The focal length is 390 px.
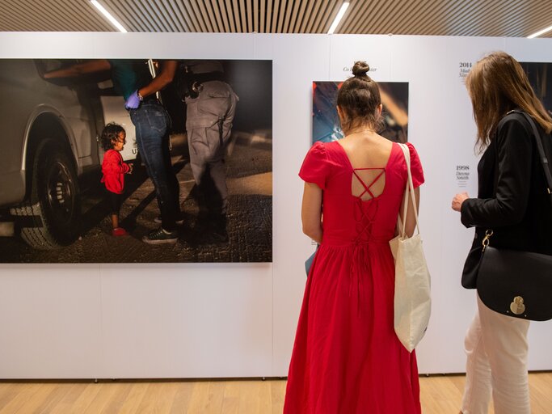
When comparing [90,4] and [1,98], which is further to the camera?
[90,4]

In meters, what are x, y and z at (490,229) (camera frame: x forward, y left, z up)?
(1.61, -0.89, -0.09)

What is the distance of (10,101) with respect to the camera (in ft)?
8.27

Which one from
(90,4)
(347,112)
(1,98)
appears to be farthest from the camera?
(90,4)

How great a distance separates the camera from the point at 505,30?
570 centimetres

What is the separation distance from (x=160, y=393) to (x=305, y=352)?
4.38 ft

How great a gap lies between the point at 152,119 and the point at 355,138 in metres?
1.54

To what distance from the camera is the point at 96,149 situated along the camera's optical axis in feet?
8.34

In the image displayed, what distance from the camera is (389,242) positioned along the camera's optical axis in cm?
157

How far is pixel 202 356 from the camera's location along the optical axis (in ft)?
8.84

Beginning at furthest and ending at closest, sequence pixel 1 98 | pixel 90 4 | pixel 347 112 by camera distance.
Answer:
pixel 90 4 → pixel 1 98 → pixel 347 112

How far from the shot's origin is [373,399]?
5.00ft

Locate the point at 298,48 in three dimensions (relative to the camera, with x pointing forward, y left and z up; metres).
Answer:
(2.55, -0.15, 1.04)

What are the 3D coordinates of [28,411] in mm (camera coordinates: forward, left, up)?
(2324, 1475, -1223)

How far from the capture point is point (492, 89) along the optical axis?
161cm

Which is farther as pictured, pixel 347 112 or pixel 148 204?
pixel 148 204

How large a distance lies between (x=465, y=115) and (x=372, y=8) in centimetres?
301

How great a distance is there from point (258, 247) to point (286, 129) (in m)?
0.82

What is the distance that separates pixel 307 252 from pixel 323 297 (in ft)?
3.57

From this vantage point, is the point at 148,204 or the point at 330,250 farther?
the point at 148,204

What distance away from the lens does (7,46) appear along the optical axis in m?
2.53

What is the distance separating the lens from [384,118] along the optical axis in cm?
258

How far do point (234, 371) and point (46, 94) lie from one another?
223cm
